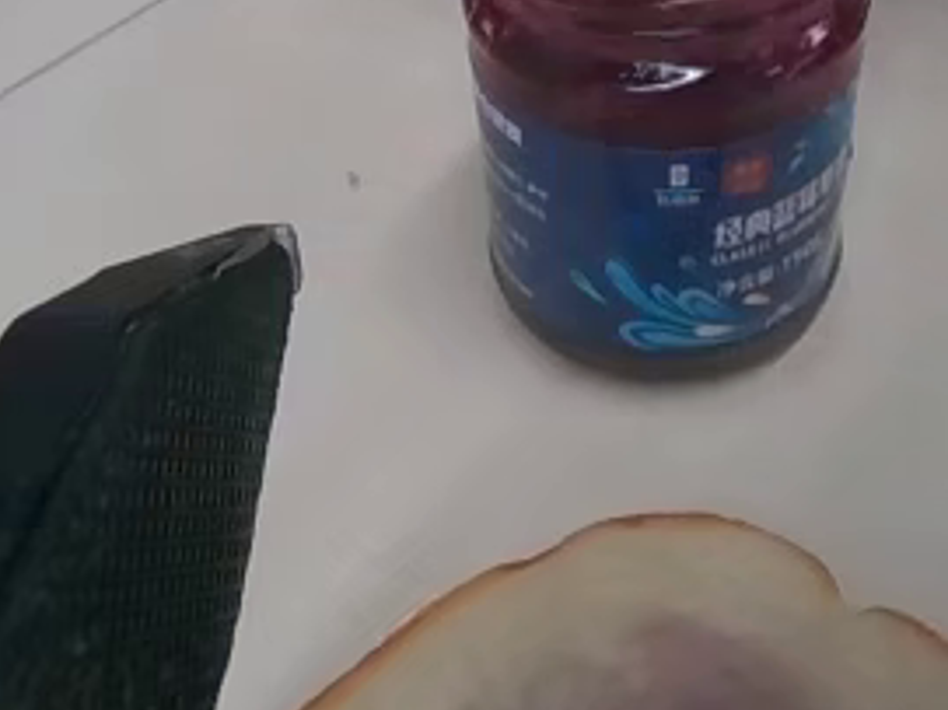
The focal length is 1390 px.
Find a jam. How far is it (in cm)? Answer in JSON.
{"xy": [666, 82], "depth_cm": 17.9}
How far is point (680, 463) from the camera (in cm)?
21.3
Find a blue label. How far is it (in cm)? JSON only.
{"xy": [648, 250], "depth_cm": 19.7}
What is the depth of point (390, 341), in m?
0.232
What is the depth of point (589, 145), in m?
0.187
